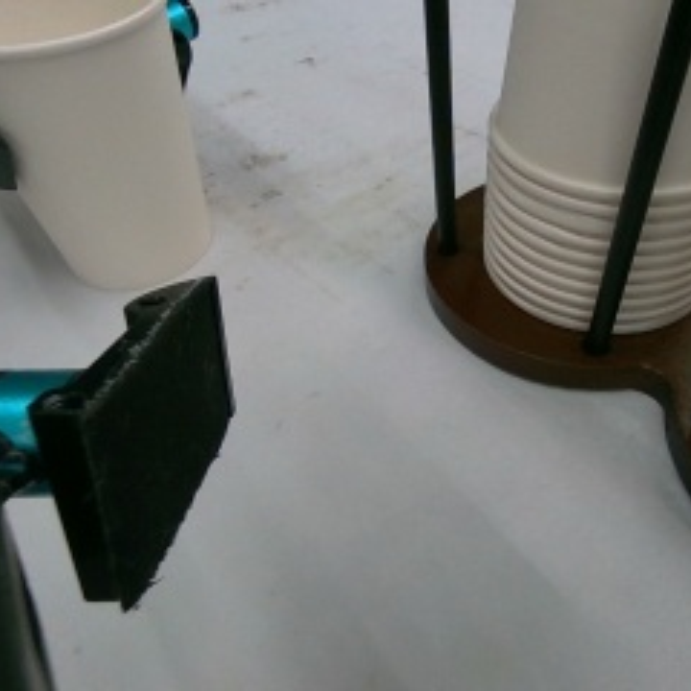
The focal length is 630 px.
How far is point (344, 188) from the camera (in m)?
0.27
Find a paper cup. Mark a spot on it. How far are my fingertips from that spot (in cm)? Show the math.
Where the fingertips would meet: at (469, 381), depth ≈ 11.2 cm
Paper cup: at (61, 64), depth ≈ 16.5 cm
Ahead = object depth - fingertip depth = 16.5 - 11.2 = 5.3 cm
Right of the fingertips ≈ -10.4 cm
Down from the fingertips ≈ -8.1 cm
Straight-line distance = √(ahead² + right² + down²) = √(5.3² + (-10.4)² + (-8.1)²) = 14.2 cm
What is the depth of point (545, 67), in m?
0.15
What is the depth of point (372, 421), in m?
0.18
